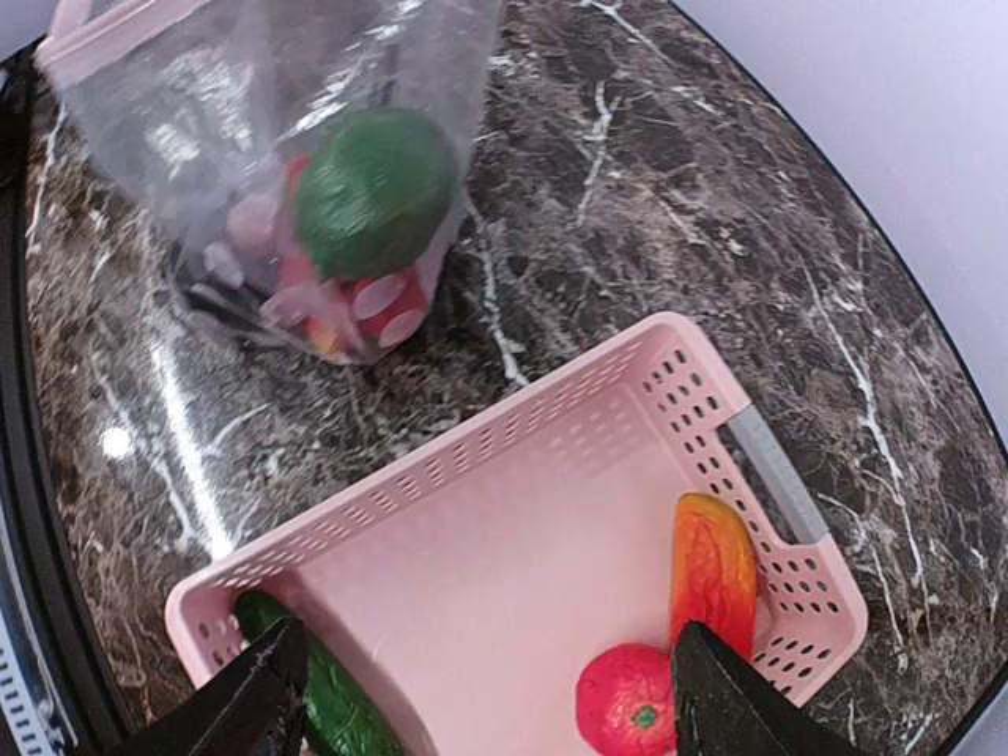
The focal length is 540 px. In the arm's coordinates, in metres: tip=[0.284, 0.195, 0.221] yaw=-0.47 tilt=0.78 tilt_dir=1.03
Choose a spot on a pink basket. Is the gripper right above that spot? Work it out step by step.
Pink basket: at (466, 575)
Where the gripper would land: (466, 591)
Offset right in the image ≈ 0.000 m
Offset up in the image ≈ 0.009 m
Image right, in the arm's axes = (cos(yaw), sin(yaw)) = (cos(-0.47), sin(-0.47)) = (0.892, -0.453)
Image up, in the arm's axes = (-sin(yaw), cos(yaw)) = (0.453, 0.892)
Move = offset right * image right + offset up * image up = 0.000 * (0.892, -0.453) + 0.009 * (0.453, 0.892) = (0.004, 0.008) m
New position = tip + move = (0.284, 0.195) + (0.004, 0.008) = (0.288, 0.203) m
Length of the move = sqrt(0.004^2 + 0.008^2) = 0.009 m
Lined up (within 0.02 m)? 0.009 < 0.02, so yes
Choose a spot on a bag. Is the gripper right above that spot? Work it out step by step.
Bag: at (340, 189)
Where the gripper would land: (466, 591)
Offset right in the image ≈ -0.053 m
Offset up in the image ≈ 0.149 m
Image right, in the arm's axes = (cos(yaw), sin(yaw)) = (cos(-0.47), sin(-0.47)) = (0.892, -0.453)
Image up, in the arm's axes = (-sin(yaw), cos(yaw)) = (0.453, 0.892)
Move = offset right * image right + offset up * image up = -0.053 * (0.892, -0.453) + 0.149 * (0.453, 0.892) = (0.020, 0.157) m
New position = tip + move = (0.284, 0.195) + (0.020, 0.157) = (0.304, 0.352) m
Length of the move = sqrt(0.020^2 + 0.157^2) = 0.158 m
Lined up (within 0.02 m)? 0.158 >= 0.02, so no
